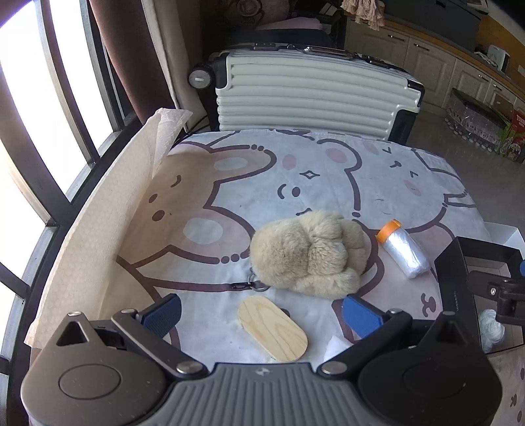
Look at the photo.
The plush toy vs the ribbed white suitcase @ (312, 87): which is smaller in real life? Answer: the plush toy
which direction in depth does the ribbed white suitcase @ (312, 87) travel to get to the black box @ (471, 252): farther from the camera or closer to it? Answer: closer
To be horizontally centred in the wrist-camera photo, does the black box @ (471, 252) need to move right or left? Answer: left
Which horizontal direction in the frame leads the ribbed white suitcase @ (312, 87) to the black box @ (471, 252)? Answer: right
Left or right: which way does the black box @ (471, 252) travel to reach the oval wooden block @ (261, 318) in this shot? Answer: left
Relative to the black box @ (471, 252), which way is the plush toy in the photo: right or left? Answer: left
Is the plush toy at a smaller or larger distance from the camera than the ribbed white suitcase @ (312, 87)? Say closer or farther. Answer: closer
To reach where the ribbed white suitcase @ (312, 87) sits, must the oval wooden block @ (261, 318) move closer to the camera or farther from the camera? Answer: farther
